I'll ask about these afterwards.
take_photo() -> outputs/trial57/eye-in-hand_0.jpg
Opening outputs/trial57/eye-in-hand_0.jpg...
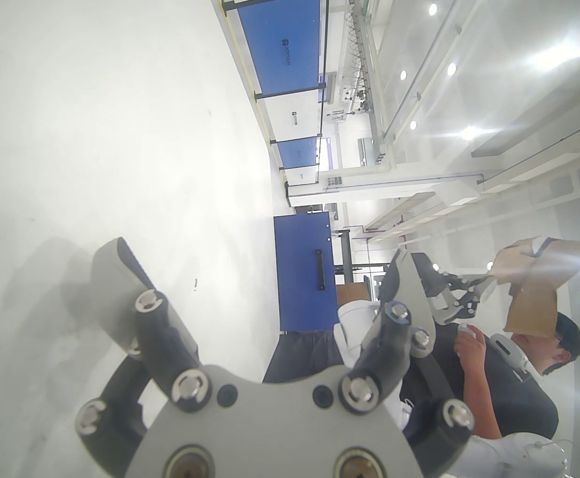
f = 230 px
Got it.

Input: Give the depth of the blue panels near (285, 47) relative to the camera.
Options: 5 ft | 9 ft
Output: 9 ft
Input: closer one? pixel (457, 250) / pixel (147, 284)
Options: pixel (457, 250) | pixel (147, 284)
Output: pixel (147, 284)
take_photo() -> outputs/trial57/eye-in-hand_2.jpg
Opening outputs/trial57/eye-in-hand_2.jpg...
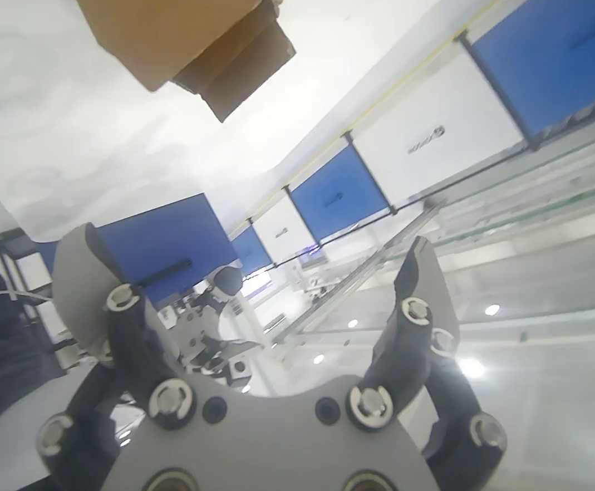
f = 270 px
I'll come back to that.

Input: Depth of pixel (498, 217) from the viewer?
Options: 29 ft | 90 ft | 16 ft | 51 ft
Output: 16 ft
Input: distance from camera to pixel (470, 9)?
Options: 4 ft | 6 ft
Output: 6 ft
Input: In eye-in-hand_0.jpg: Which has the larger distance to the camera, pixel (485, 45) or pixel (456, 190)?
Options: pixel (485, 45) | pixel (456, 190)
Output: pixel (456, 190)
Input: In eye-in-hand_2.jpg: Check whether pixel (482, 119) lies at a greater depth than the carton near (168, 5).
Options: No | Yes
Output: Yes
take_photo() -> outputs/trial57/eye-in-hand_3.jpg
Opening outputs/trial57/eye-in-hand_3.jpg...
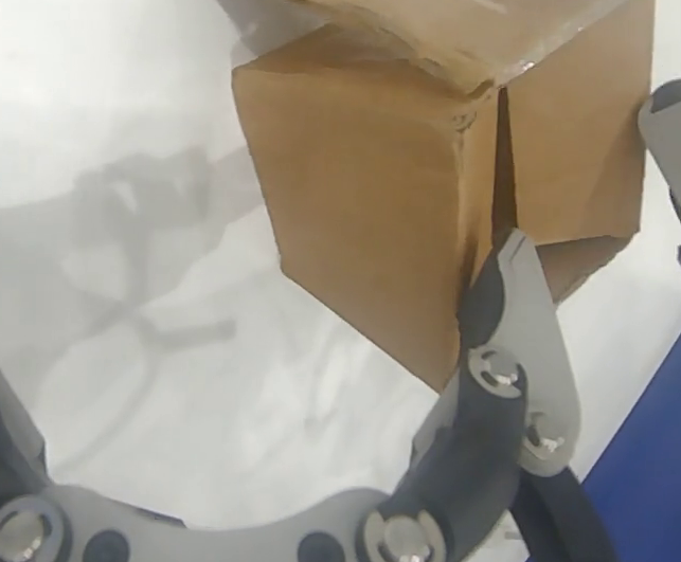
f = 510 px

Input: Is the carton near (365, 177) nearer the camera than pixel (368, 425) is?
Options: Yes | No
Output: Yes
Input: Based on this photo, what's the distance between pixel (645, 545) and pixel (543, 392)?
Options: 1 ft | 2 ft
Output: 2 ft
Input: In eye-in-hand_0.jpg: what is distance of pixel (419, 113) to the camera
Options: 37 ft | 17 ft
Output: 17 ft
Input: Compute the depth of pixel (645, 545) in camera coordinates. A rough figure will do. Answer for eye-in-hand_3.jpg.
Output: 2 ft
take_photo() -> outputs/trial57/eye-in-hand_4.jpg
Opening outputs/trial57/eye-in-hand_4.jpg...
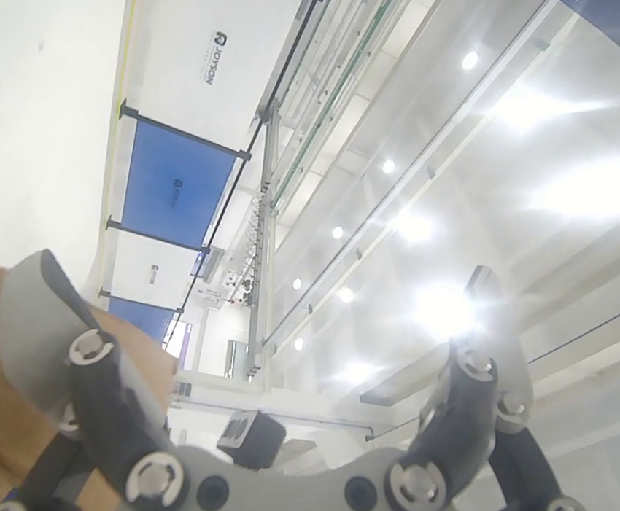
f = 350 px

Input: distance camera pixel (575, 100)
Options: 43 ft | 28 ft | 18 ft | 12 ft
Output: 12 ft
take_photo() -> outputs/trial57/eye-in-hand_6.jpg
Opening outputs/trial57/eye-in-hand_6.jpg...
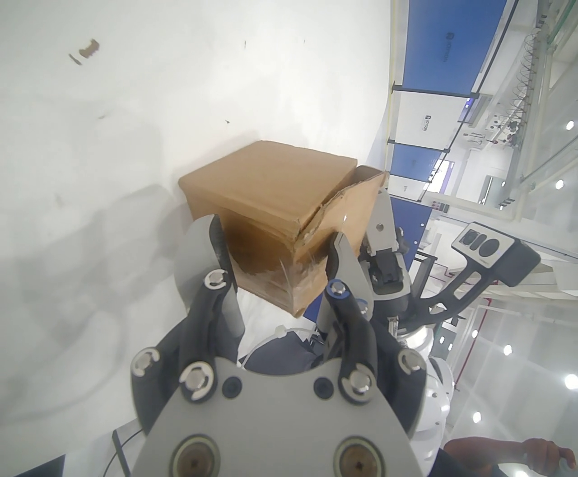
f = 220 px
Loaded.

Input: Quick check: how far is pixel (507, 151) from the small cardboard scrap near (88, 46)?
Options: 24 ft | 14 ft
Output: 24 ft
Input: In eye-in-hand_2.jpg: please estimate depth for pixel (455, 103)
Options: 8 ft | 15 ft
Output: 8 ft
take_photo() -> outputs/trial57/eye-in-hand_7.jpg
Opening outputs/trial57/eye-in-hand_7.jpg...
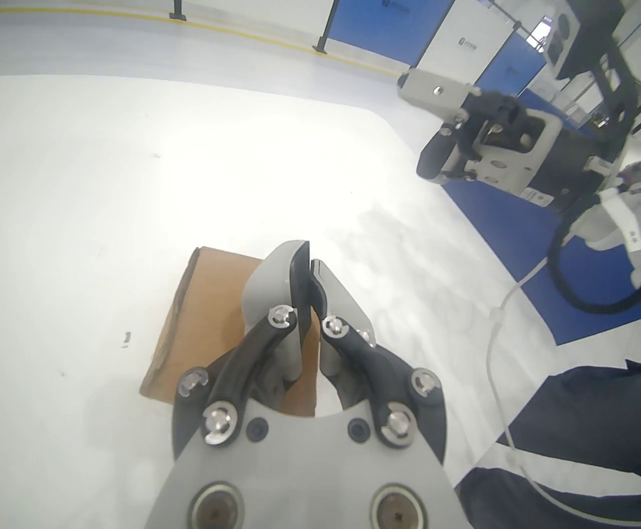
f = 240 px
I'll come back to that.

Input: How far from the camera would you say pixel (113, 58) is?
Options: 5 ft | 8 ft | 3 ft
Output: 5 ft
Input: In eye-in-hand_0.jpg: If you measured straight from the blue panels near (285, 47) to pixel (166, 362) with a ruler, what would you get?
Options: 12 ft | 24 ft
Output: 12 ft
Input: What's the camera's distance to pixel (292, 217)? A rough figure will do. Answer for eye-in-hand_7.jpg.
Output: 1 ft
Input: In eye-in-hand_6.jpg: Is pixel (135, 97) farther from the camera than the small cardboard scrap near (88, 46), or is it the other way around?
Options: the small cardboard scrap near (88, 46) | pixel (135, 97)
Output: pixel (135, 97)
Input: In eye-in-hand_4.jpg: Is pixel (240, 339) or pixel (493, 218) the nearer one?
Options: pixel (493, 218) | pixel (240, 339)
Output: pixel (493, 218)
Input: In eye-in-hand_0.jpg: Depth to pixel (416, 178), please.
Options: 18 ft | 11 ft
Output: 18 ft
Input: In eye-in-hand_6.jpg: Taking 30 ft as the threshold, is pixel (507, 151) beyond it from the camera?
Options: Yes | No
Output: No
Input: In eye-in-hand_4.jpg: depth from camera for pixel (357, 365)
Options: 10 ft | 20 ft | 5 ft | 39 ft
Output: 20 ft
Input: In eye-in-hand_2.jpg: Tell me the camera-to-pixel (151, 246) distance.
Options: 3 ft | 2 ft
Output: 2 ft
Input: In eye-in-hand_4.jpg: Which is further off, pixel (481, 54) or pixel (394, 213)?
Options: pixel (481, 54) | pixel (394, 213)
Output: pixel (394, 213)
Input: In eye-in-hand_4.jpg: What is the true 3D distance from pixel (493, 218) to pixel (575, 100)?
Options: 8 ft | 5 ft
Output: 5 ft
